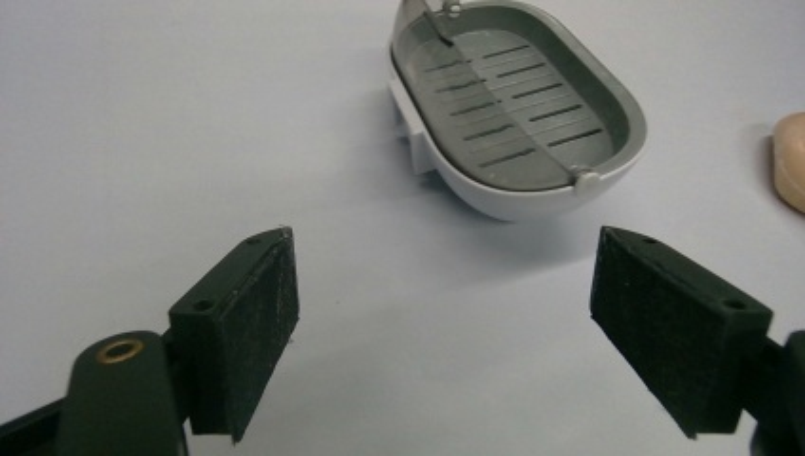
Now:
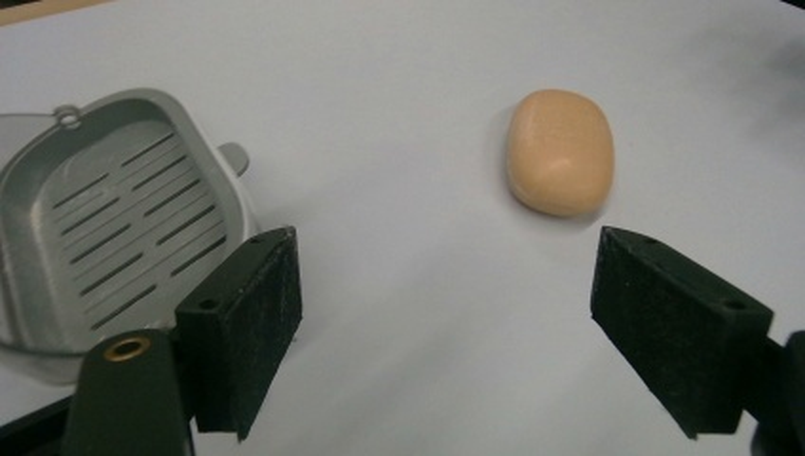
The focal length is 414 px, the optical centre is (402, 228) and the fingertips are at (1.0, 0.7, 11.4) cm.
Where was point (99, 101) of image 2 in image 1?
[478, 3]
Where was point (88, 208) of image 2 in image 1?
[457, 79]
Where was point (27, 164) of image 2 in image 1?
[412, 32]
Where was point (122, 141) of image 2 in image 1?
[481, 40]
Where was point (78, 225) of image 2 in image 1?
[452, 89]
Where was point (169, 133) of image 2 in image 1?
[526, 44]
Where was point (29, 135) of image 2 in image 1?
[422, 11]
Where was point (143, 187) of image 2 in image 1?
[507, 76]
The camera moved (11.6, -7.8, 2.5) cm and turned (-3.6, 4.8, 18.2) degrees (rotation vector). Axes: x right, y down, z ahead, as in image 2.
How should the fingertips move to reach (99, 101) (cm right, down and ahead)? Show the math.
Match in image 1: (478, 3)
Lens distortion: small
Without the rotation = (478, 3) rotated by (3.6, -4.8, -18.2) degrees = (365, -38)
Shift in x = 365 − 99 = 266 px
Pixels from centre = 365 − 402 = -37 px
Depth = (focal length × move right − pixels from centre × move ahead) / shift = (414 × 11.6 − (-37) × 2.5) / 266 = (4802.4 − (-92.5)) / 266 = 4894.9 / 266 = 18.4 cm
Right of the camera ≈ -13.7 cm
Down from the camera ≈ -5.7 cm
From the fingertips = (right, down, depth) − fingertips = (-13.7, -5.7, 18.4) − (1.0, 0.7, 11.4) = (-14.7, -6.4, 7.0) cm
Would closing now pinch that exact spot? no
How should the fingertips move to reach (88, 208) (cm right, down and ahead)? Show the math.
Match in image 1: (457, 79)
Lens distortion: small
Without the rotation = (457, 79) rotated by (3.6, -4.8, -18.2) degrees = (369, 45)
Shift in x = 369 − 88 = 281 px
Pixels from centre = 369 − 402 = -33 px
Depth = (focal length × move right − pixels from centre × move ahead) / shift = (414 × 11.6 − (-33) × 2.5) / 281 = (4802.4 − (-82.5)) / 281 = 4884.9 / 281 = 17.4 cm
Right of the camera ≈ -13.4 cm
Down from the camera ≈ -0.9 cm
From the fingertips = (right, down, depth) − fingertips = (-13.4, -0.9, 17.4) − (1.0, 0.7, 11.4) = (-14.4, -1.6, 6.0) cm
Would closing now pinch that exact spot? no
